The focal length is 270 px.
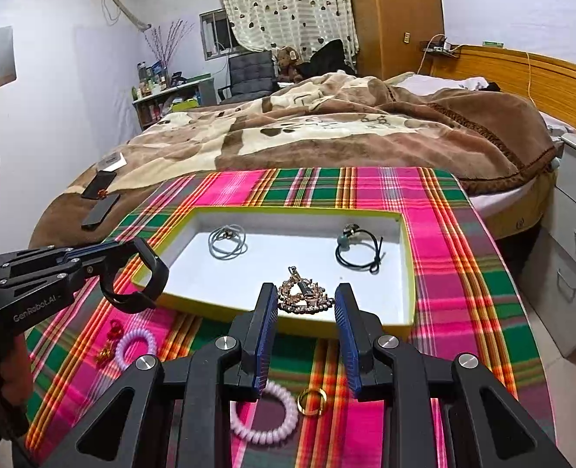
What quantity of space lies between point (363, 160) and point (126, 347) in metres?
0.636

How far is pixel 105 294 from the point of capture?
16.2cm

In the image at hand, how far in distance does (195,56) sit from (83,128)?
1.400 meters

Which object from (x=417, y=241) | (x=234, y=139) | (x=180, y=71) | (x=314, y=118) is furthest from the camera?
(x=180, y=71)

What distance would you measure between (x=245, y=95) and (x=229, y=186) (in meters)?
1.967

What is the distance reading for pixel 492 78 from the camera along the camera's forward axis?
0.952 m

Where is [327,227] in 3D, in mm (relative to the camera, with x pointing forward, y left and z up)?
(319, -48, 8)

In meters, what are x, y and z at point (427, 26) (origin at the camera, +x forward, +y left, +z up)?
(1.338, -1.020, 1.554)

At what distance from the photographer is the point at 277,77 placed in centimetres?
224.9

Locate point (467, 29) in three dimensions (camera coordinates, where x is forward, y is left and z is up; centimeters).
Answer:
(105.9, -116.3, 134.9)

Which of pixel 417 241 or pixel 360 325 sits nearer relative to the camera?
pixel 360 325

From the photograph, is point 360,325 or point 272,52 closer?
point 360,325

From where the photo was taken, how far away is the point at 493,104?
1.944ft

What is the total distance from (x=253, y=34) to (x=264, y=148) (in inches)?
82.42

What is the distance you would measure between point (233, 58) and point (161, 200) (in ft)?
7.797

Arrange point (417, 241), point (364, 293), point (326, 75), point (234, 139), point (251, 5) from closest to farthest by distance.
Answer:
point (364, 293), point (417, 241), point (234, 139), point (326, 75), point (251, 5)

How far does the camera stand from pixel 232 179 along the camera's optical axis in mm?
499

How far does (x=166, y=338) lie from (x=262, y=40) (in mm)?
2698

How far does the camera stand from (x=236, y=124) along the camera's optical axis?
0.993 metres

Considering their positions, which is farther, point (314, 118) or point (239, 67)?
point (239, 67)

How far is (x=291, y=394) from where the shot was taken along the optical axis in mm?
177

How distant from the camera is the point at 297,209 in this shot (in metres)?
0.323

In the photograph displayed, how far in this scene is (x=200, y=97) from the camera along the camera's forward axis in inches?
83.00
